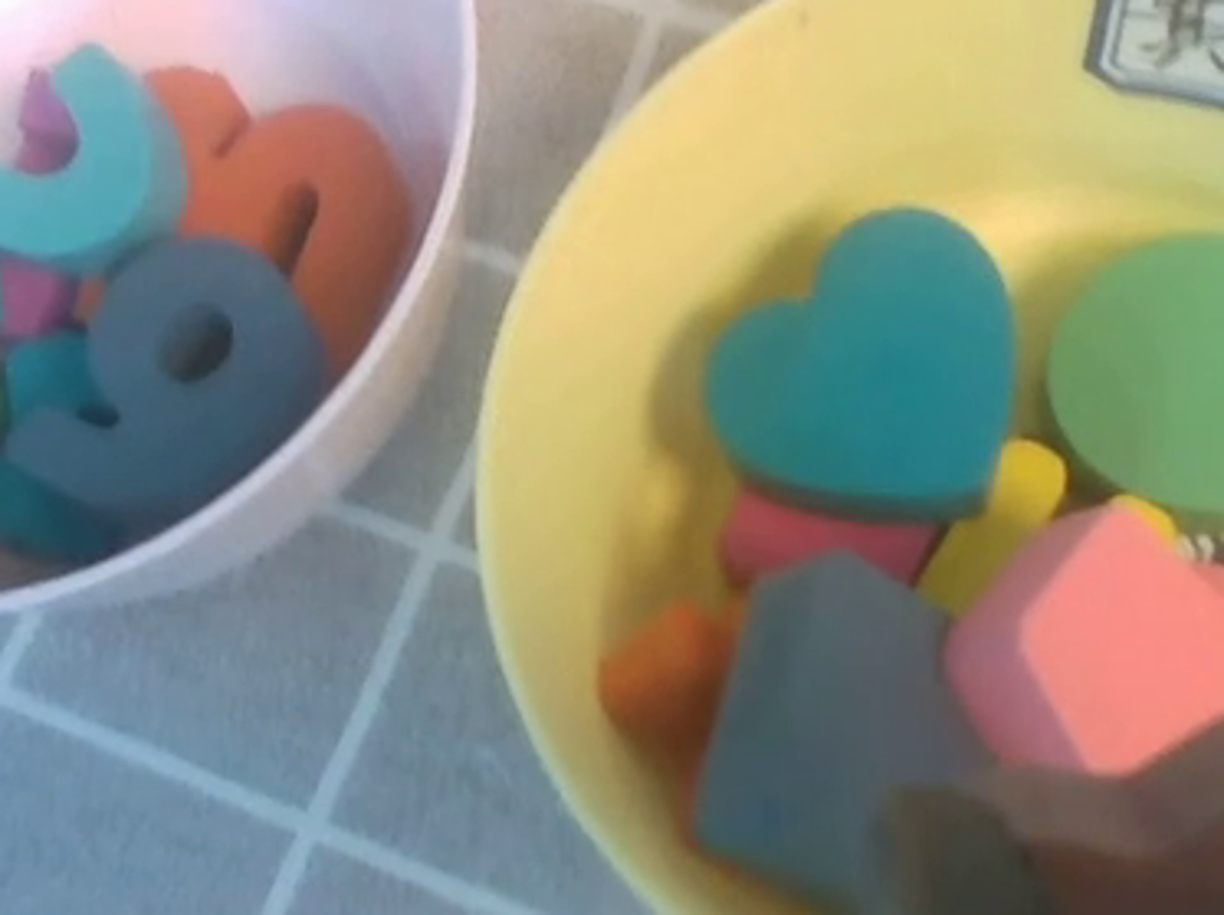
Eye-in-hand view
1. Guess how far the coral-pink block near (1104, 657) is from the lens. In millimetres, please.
201 millimetres
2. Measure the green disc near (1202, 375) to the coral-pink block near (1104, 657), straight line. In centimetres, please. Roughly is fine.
4 centimetres
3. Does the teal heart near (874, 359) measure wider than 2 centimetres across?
yes
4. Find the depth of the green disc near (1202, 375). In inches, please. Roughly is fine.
9 inches
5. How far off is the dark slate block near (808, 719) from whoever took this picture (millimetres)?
202 millimetres
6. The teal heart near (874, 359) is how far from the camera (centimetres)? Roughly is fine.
22 centimetres
